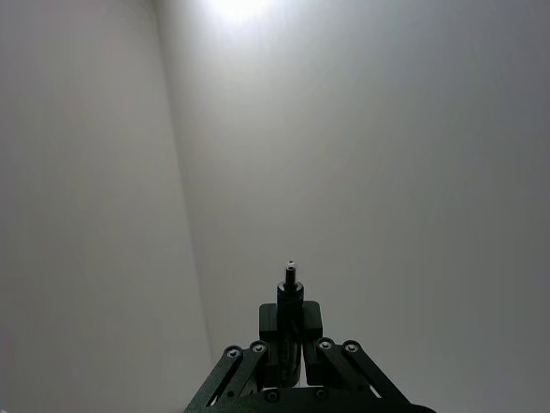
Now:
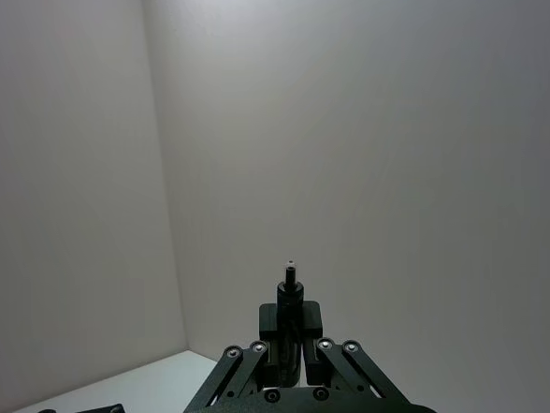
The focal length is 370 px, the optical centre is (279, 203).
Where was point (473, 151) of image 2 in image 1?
[476, 192]
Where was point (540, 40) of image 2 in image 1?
[518, 101]
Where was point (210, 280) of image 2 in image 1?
[241, 326]
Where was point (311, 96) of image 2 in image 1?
[329, 152]
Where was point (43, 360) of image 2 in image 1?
out of view
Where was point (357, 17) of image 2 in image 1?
[364, 85]
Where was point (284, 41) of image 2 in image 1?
[301, 107]
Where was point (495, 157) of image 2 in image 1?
[495, 197]
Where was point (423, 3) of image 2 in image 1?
[419, 73]
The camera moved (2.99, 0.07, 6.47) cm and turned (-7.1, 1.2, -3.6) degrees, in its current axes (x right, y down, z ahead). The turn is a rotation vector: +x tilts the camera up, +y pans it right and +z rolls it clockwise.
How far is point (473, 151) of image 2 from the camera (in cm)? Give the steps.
Same point in image 1: (476, 192)
Lens distortion: small
Corrected for the turn = (476, 192) rotated by (7.1, -1.2, 3.6) degrees = (470, 158)
Shift in y = 158 - 151 = 7 px, too small to triangulate
Estimated depth ≈ 37.3 cm
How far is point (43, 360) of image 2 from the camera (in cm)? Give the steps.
Same point in image 1: out of view, so can't triangulate
Estimated depth ≈ 76.7 cm
